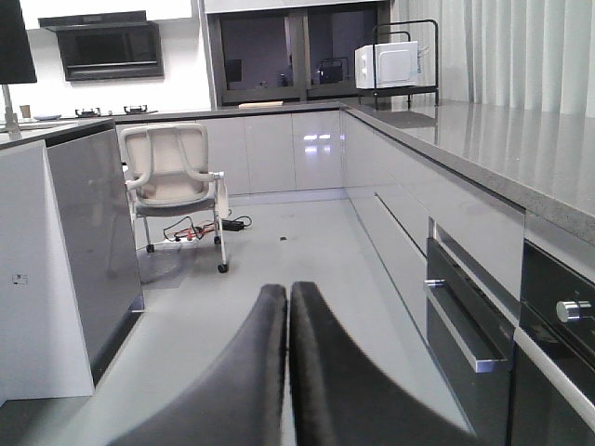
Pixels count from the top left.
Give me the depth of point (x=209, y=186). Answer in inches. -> 105.9 in
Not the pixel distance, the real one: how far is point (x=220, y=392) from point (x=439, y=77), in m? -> 3.531 m
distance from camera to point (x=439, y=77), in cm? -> 330.2 cm
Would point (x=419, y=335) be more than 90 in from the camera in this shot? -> no
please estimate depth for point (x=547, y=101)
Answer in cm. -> 186.4 cm
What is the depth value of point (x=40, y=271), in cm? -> 154.1 cm
